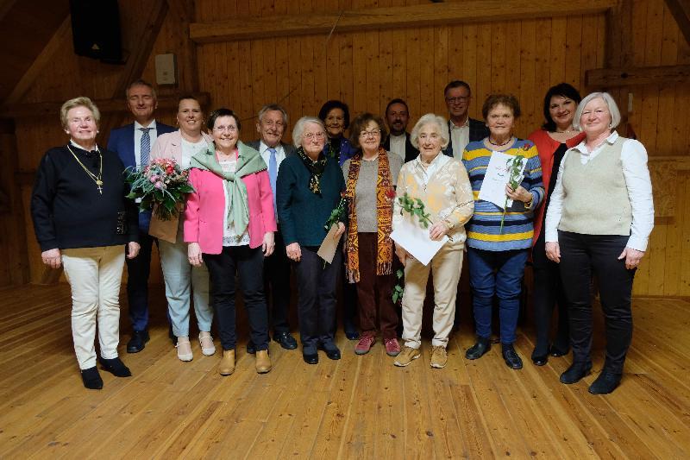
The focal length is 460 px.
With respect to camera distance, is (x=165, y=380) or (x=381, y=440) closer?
(x=381, y=440)

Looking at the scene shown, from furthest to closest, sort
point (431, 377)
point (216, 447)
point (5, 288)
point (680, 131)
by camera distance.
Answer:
point (5, 288) > point (680, 131) > point (431, 377) > point (216, 447)

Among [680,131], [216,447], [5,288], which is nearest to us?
[216,447]

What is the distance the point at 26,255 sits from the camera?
217 inches

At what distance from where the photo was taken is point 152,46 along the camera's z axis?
16.3 ft

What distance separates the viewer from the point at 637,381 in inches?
101

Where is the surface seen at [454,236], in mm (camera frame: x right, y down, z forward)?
(624, 39, 2658)

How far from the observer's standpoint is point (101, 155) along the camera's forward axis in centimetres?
257

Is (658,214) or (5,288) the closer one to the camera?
(658,214)

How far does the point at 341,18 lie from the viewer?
447cm

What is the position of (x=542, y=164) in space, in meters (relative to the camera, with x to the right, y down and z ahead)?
(1.15, -0.38, 2.71)

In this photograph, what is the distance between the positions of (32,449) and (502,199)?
101 inches

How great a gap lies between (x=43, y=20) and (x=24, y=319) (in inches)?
122

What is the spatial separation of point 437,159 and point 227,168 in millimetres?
1196

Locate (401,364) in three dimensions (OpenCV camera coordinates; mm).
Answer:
(339, 806, 2785)

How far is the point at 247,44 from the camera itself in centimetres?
480

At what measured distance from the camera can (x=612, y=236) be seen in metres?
2.27

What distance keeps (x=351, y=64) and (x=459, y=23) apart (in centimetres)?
110

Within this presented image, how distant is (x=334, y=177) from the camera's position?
2.77m

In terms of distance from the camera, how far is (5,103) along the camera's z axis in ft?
17.1

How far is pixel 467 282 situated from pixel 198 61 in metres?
3.57

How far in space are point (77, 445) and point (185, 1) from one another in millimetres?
4244
